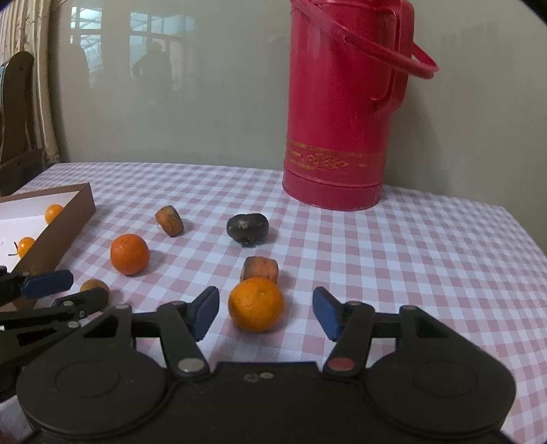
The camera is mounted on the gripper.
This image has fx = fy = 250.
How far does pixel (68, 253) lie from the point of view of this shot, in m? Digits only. 0.230
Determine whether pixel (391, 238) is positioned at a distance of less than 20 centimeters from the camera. No
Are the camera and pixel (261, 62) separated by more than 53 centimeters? No
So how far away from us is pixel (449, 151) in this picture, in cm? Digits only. 36.3
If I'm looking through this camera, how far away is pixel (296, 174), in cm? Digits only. 33.1
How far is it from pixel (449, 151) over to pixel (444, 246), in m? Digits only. 0.226
